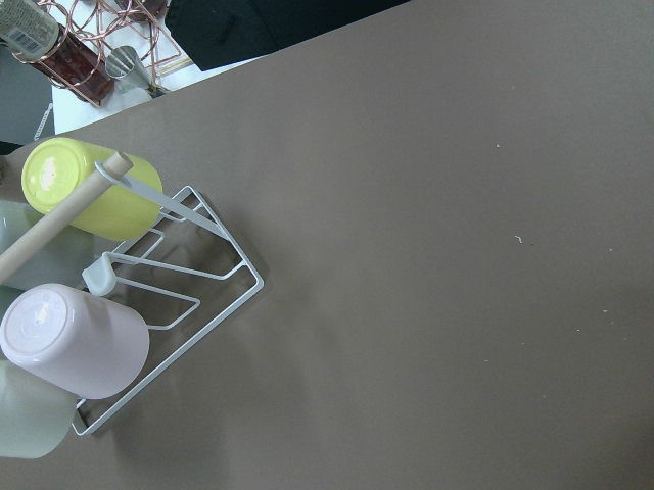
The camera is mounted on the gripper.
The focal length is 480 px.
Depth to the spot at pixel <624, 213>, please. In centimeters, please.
approx. 38.4 cm
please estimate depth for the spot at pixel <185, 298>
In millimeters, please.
approx. 426 mm
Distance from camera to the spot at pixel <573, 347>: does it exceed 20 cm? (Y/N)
Y
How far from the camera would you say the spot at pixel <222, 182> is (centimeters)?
approx. 48.3 cm
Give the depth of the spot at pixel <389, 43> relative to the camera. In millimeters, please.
approx. 471 mm
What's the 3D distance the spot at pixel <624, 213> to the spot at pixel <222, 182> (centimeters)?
approx. 36.4 cm
